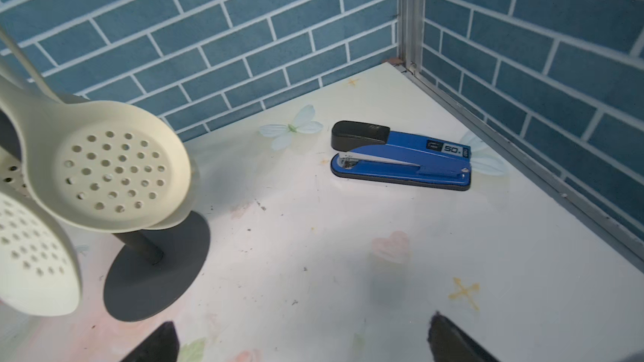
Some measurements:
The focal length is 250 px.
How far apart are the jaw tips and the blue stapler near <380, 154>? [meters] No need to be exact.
The blue stapler near <380, 154> is 0.24 meters away.
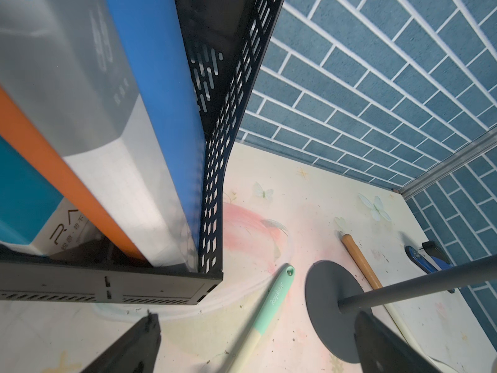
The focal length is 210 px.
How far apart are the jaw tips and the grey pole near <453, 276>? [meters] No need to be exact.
The grey pole near <453, 276> is 0.22 meters away.
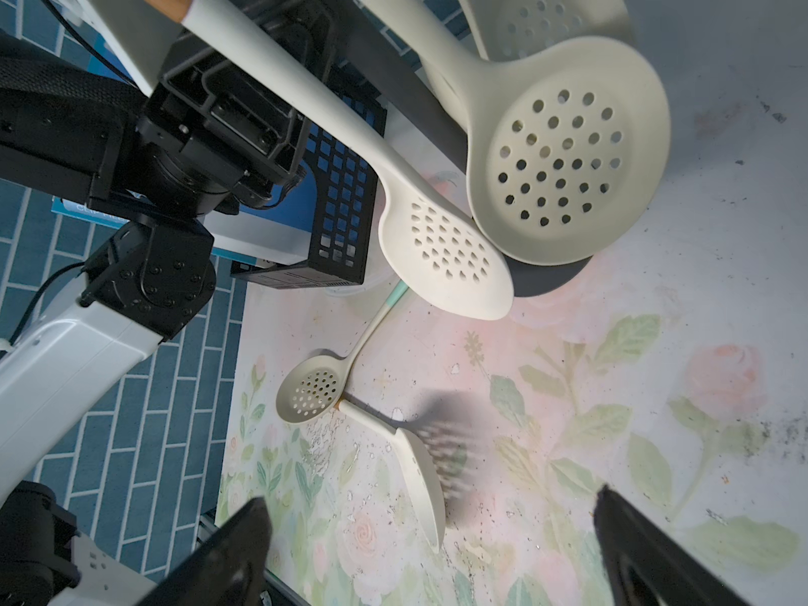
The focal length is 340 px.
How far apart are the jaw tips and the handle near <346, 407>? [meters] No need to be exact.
The handle near <346, 407> is 0.38 meters away.
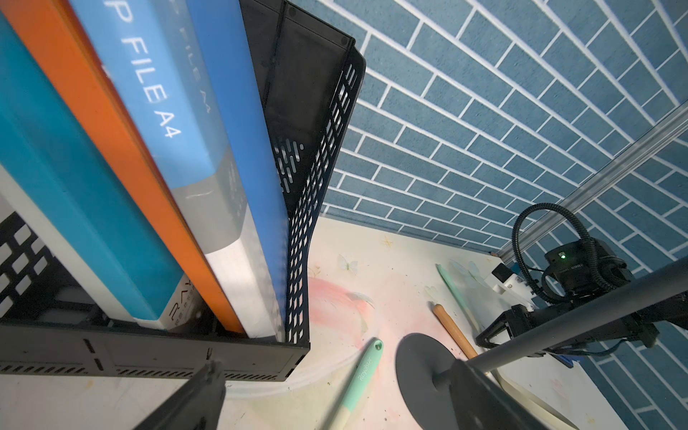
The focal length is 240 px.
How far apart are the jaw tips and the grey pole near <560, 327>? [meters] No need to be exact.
The grey pole near <560, 327> is 0.26 meters away.
